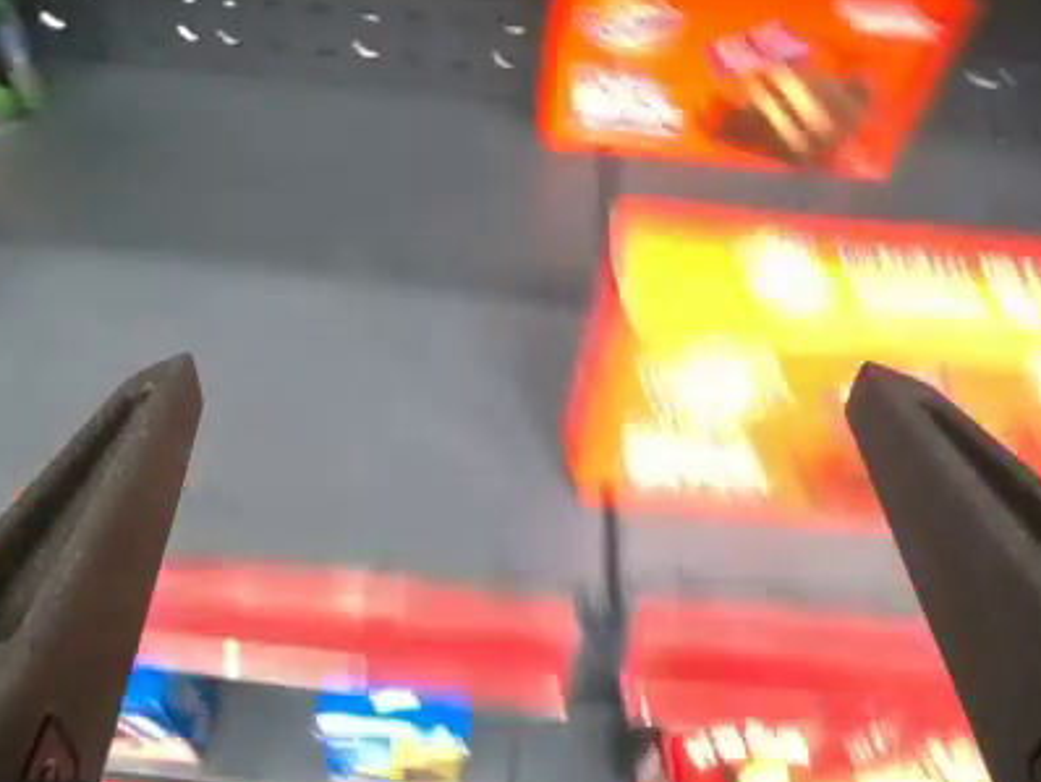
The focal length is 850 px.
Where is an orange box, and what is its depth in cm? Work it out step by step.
Position in the image: (754, 56)
Opposite edges: (550, 30), (946, 68)
Size in the image = √((946 − 550)² + (68 − 30)²) = 398 px
Real size ≈ 18.8 cm
Distance = focal length × real size ÷ size in the image = 850 × 18.8 ÷ 398 = 40.2 cm
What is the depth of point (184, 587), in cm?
29.8
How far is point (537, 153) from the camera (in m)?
0.432
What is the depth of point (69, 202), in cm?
39.8
